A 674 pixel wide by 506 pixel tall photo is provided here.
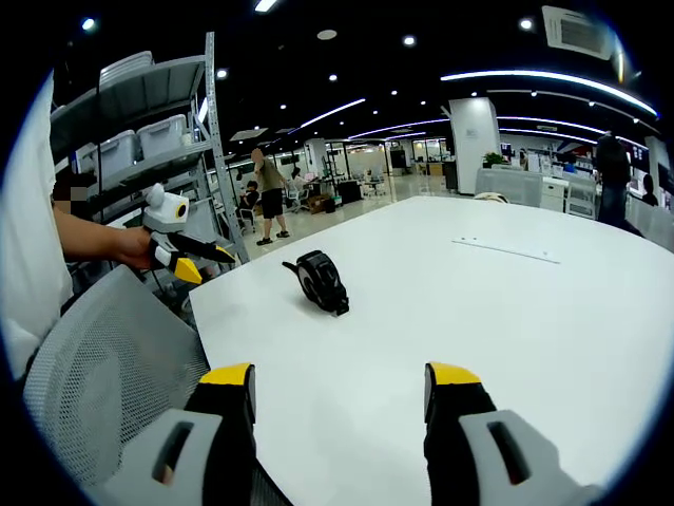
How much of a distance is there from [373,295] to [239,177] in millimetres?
5760

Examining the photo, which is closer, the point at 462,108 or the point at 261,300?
the point at 261,300

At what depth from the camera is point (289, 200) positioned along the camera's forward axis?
5.583 m

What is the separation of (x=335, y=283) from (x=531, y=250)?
0.468 meters

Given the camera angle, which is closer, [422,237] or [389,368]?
[389,368]

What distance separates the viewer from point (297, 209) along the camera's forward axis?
5.486 metres

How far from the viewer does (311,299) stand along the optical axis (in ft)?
1.247

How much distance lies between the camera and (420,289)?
35.6cm

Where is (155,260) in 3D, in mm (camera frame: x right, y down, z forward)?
(-324, 9, 302)

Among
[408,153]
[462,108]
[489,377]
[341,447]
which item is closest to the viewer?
[341,447]

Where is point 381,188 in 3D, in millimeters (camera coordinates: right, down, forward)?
(1053, -1546, 5126)

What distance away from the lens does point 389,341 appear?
0.264 m

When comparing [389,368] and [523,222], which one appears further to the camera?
[523,222]

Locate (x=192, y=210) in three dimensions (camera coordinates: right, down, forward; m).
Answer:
(-0.792, -0.238, 1.027)

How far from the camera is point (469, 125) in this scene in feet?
12.718

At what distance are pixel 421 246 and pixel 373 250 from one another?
0.393 ft

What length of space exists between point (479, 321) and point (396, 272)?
7.97 inches

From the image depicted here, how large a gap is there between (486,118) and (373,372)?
18.672 feet

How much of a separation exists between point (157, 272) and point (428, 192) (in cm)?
505.6

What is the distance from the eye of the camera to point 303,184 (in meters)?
5.432

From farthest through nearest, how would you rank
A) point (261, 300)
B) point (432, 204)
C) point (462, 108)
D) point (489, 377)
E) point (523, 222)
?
point (462, 108) → point (432, 204) → point (523, 222) → point (261, 300) → point (489, 377)

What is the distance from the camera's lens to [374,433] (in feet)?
0.497

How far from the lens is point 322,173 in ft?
18.412
